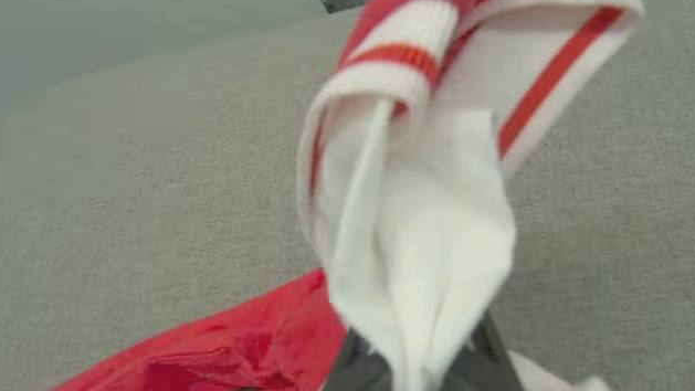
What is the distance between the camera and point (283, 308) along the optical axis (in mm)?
254

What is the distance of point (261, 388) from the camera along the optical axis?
0.241 metres

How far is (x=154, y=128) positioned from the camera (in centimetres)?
39.9

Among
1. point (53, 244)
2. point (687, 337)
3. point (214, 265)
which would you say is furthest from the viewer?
point (53, 244)

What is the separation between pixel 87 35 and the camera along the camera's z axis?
2.647ft

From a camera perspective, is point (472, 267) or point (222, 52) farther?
point (222, 52)

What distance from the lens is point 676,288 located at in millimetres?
213

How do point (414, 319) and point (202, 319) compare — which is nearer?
point (414, 319)

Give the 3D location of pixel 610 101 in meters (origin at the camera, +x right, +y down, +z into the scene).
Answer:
(0.139, -0.050, 0.280)

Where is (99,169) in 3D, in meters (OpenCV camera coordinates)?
(-0.168, -0.017, 0.388)

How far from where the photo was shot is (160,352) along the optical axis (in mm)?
246

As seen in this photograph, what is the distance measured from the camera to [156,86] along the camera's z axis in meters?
0.437

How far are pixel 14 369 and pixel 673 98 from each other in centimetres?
38.2

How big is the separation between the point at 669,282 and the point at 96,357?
0.926 ft

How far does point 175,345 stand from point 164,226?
9.9 centimetres

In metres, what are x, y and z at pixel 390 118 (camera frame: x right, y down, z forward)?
(0.007, -0.013, 0.090)

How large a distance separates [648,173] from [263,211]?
201 mm

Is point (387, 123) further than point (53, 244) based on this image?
No

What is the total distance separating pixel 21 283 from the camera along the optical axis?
347 millimetres

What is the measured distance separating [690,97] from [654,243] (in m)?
0.090

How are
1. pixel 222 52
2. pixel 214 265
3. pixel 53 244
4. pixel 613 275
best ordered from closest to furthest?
1. pixel 613 275
2. pixel 214 265
3. pixel 53 244
4. pixel 222 52

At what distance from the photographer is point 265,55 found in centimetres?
41.6

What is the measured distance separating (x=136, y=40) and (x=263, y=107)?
0.518 metres
